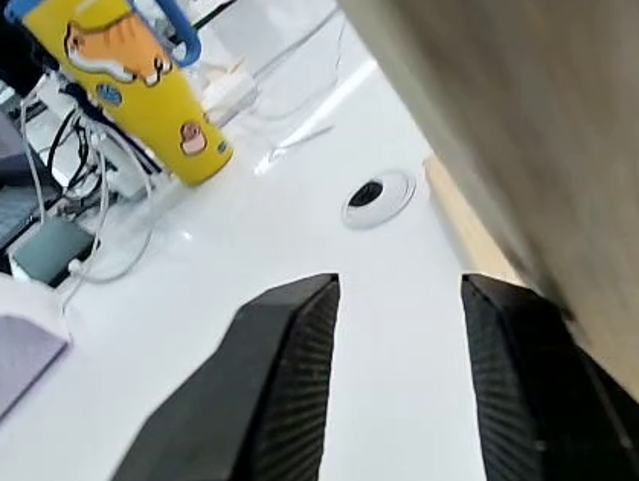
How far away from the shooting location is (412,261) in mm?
264

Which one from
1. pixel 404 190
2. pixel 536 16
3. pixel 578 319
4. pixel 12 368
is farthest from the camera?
pixel 12 368

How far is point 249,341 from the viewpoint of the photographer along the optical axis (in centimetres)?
7.1

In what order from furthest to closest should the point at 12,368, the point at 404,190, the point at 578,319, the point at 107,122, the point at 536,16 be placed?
1. the point at 107,122
2. the point at 12,368
3. the point at 404,190
4. the point at 578,319
5. the point at 536,16

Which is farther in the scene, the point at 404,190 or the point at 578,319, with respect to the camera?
the point at 404,190

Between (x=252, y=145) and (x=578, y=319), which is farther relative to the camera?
(x=252, y=145)

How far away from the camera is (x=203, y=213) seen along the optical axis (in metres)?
0.477

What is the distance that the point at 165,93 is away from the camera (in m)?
0.491

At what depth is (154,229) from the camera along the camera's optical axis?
0.515 m

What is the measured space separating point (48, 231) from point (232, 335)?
66.8 centimetres

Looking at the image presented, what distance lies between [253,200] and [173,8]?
0.245m

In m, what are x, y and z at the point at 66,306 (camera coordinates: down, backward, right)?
(0.066, -0.501, -0.245)

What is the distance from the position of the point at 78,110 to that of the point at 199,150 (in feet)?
0.414

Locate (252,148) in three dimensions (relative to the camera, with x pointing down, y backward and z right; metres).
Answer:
(-0.100, -0.527, -0.071)

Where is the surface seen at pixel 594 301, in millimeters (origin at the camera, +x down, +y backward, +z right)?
(10, -68, 44)

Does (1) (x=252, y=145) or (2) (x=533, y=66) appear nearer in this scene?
(2) (x=533, y=66)

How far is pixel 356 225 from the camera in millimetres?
319

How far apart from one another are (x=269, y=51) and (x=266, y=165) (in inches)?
14.89

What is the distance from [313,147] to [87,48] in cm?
21.3

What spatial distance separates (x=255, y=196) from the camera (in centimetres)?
44.1

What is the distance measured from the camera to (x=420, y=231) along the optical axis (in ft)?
0.914

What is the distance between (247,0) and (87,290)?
954 millimetres

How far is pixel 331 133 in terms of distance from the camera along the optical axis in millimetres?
446
